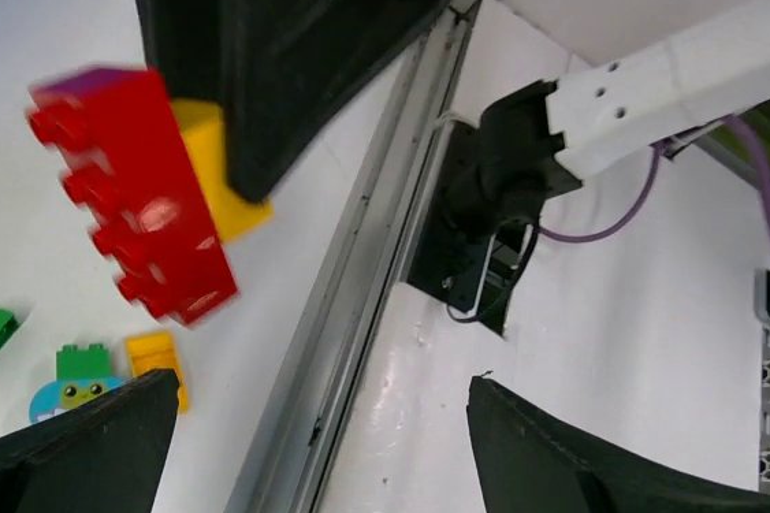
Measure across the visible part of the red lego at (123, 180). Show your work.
Physical size: about 6.4 cm
Edges: (84, 71), (174, 318)
Size in the image = sqrt((174 - 84)^2 + (318 - 71)^2) = 263 px
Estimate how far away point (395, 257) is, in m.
0.506
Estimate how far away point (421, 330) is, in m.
0.483
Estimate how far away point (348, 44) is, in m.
0.140
